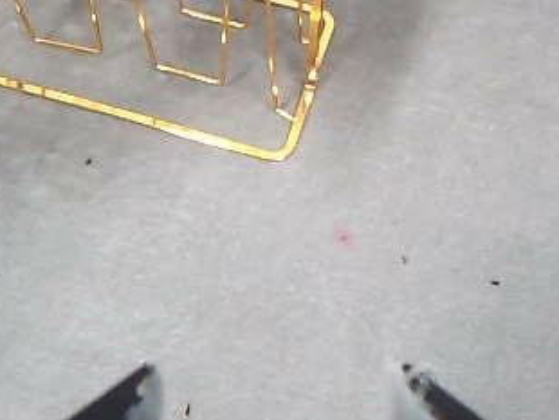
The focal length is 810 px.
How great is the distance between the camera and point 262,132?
0.50 m

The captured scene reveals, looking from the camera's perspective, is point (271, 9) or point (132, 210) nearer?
point (132, 210)

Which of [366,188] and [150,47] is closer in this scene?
[366,188]

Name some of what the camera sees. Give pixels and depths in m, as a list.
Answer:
- rack [141,119]: 0.497 m

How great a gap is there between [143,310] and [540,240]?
0.754 feet

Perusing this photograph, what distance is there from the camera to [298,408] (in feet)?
1.36

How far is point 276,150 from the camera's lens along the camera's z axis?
1.618 feet

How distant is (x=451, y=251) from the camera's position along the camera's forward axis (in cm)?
46.4

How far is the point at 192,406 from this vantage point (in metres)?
0.41

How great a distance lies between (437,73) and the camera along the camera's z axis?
1.736 ft

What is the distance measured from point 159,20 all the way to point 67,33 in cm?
5.9

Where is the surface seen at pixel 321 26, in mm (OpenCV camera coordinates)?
(27, -119, 527)

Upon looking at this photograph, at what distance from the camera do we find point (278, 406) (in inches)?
16.30

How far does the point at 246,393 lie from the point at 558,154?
245 mm

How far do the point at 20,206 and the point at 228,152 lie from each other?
0.404ft

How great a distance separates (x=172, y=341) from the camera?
428mm

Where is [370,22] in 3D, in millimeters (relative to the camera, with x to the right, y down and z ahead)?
(61, -126, 548)
